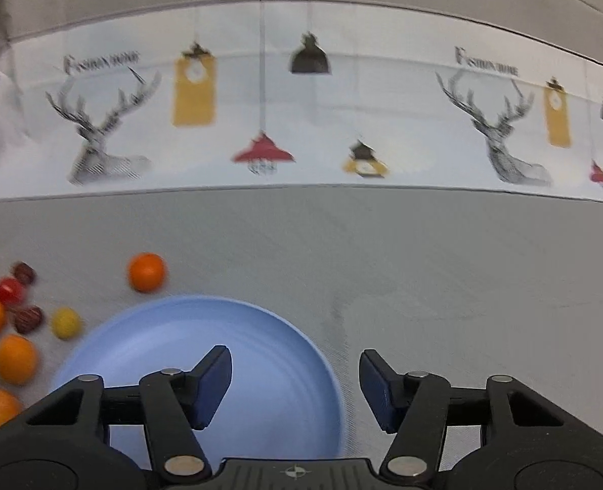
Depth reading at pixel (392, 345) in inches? 11.3
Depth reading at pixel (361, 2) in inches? 19.2
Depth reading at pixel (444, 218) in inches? 16.7
